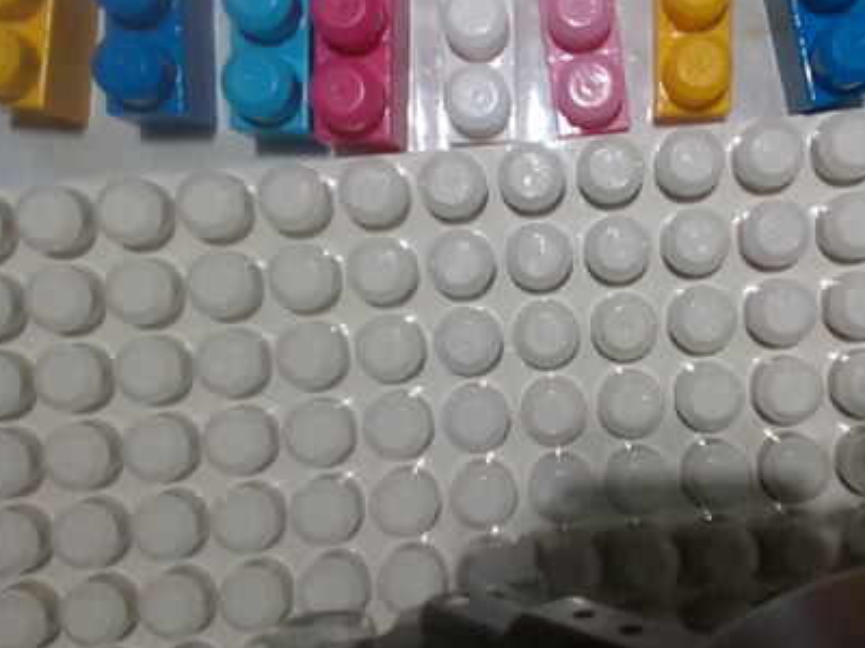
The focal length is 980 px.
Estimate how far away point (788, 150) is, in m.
0.386
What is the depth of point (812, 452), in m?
0.396
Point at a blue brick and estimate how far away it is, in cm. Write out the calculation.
Pixel: (156, 52)
Edges: (104, 40), (212, 37)
Size in the image = √((212 − 104)² + (40 − 37)²) = 108 px
True size ≈ 4.2 cm
Distance from the camera = focal length × true size ÷ size in the image = 980 × 4.2 ÷ 108 = 38.1 cm
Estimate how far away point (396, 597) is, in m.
0.395
